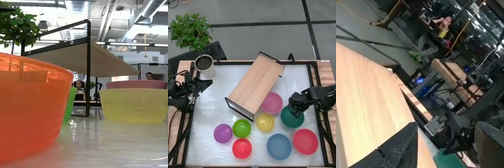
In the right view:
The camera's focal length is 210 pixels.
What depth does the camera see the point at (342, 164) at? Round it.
26 cm.
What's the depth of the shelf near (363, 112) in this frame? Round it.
36 cm.
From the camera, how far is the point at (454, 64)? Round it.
273 cm.
